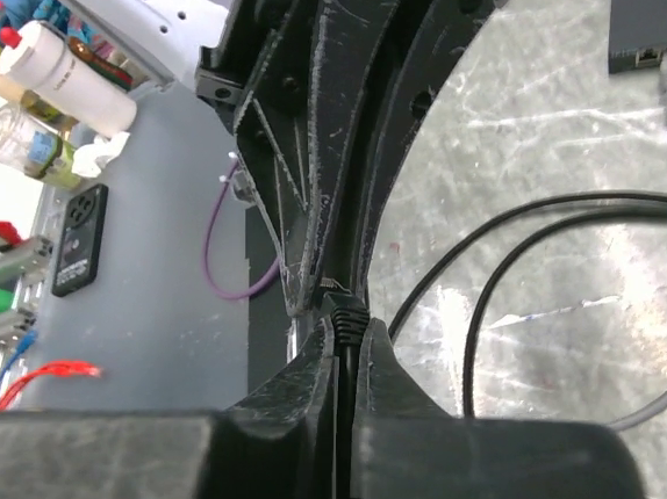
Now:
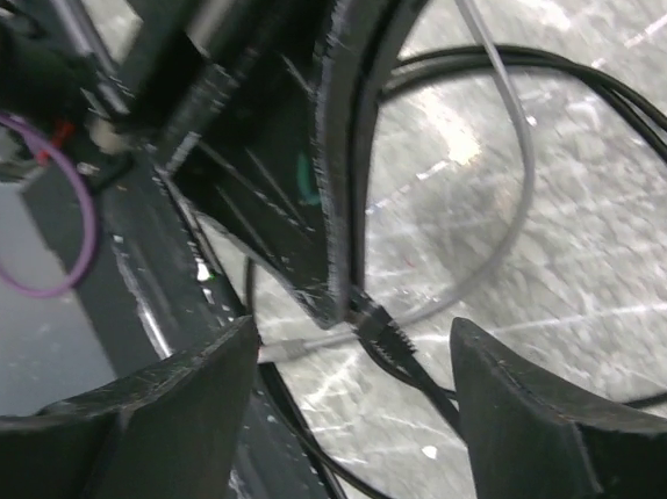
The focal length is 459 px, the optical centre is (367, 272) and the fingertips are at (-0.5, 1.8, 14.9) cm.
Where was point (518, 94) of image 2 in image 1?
out of view
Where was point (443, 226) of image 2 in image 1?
[594, 359]
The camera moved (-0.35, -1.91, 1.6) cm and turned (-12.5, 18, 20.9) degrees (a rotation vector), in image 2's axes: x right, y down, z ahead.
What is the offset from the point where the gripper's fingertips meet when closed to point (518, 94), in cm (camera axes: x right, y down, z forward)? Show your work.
Same point in image 1: out of view, so can't triangulate
Depth ≈ 32.0 cm
Right of the camera ≈ 10.6 cm
Down from the camera ≈ -12.6 cm
Offset = (right, down, depth) - fingertips = (10.6, -12.6, 32.0) - (-0.5, 1.8, 14.9) = (11.1, -14.4, 17.1) cm
Between the fingers? no
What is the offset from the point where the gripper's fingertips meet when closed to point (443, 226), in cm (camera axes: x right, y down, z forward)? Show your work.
Same point in image 1: (594, 359)
Lens distortion: small
Without the rotation = (594, 359) rotated by (12.5, -18, -20.9) degrees = (433, 202)
Disparity in y = 202 - 226 = -24 px
Pixels from centre = 202 - 272 = -70 px
Depth = (focal length · move down - pixels from centre · move ahead) / disparity = (459 · (-1.91) - (-70) · 1.6) / (-24) = (-876.69 - (-112)) / (-24) = -764.69 / (-24) = 31.9 cm
Right of the camera = (x - centre x) · depth / focal length = (443 - 367) · 31.9 / 459 = 5.3 cm
Down from the camera = (y - centre y) · depth / focal length = (226 - 272) · 31.9 / 459 = -3.2 cm
Offset = (right, down, depth) - fingertips = (5.3, -3.2, 31.9) - (-0.5, 1.8, 14.9) = (5.8, -5.0, 17.0) cm
Between the fingers? no
